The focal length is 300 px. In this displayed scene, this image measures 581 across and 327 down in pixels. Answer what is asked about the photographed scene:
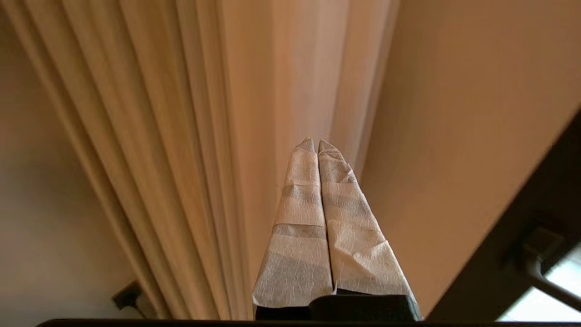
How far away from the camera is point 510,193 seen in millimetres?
443

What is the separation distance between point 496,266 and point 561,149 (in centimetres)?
24.3

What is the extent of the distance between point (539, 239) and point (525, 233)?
2.0cm

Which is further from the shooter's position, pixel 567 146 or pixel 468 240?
pixel 468 240

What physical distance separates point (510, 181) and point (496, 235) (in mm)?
105

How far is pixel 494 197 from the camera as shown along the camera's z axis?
465 mm

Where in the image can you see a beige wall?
(454,136)

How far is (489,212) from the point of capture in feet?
1.58

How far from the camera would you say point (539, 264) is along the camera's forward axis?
0.45 metres

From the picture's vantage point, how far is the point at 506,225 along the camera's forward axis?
46.8cm

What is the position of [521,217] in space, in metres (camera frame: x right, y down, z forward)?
(0.347, 0.068, 0.446)

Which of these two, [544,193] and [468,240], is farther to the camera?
[468,240]

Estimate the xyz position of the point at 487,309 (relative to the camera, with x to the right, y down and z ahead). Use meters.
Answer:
(0.391, 0.276, 0.592)

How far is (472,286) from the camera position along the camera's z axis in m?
0.58

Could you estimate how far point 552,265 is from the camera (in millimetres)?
457

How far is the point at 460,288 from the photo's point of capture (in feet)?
1.96

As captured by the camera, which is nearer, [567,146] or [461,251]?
[567,146]

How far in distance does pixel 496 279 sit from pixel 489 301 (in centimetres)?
7.0
